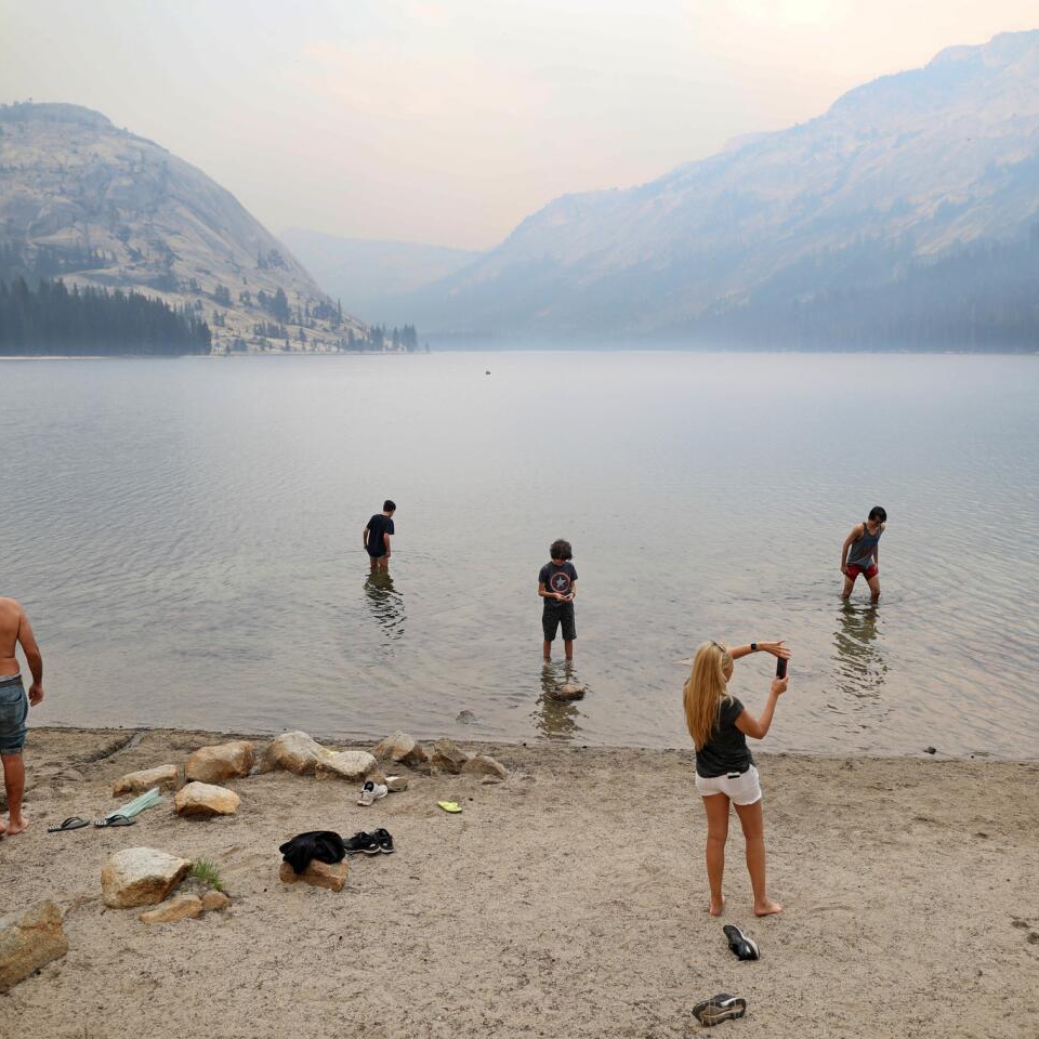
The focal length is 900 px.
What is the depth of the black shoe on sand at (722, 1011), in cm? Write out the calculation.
Opposite edges: (692, 1015), (746, 1000)
Actual span ≈ 39.7 cm
Span in the image = sqrt((746 - 692)^2 + (1015 - 1000)^2) = 56 px
Depth = focal length * actual span / span in the image = 900 * 39.7 / 56 = 638.0 cm
